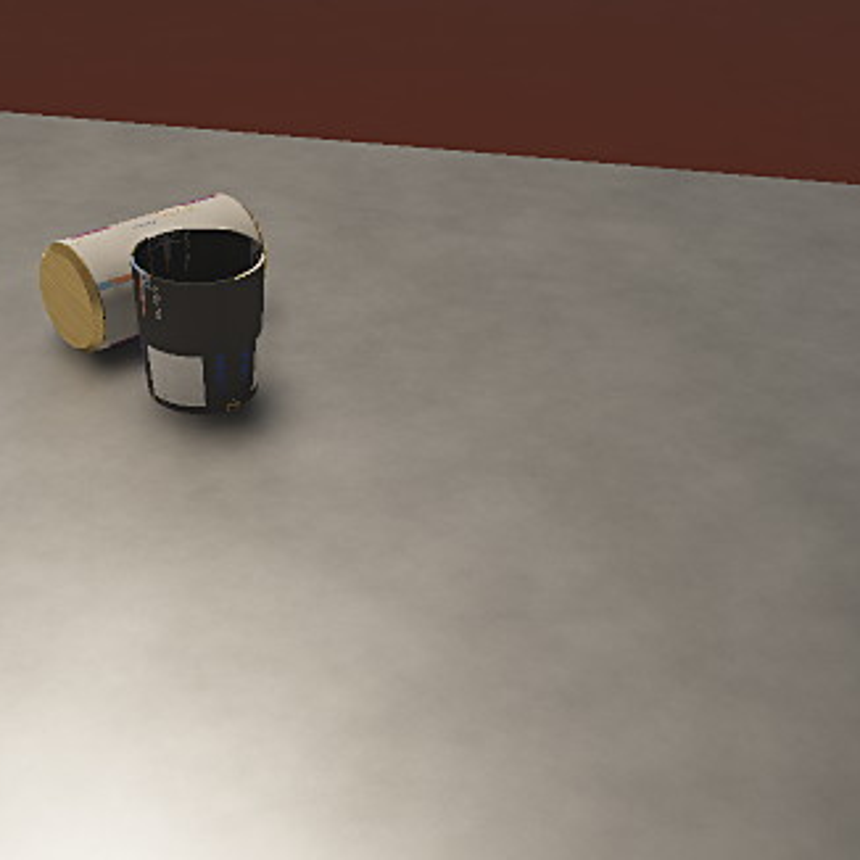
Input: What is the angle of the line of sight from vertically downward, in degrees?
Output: 57
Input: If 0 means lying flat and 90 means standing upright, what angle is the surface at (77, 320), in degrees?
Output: 90
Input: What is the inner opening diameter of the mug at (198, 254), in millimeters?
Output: 68
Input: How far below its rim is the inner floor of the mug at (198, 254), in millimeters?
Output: 79
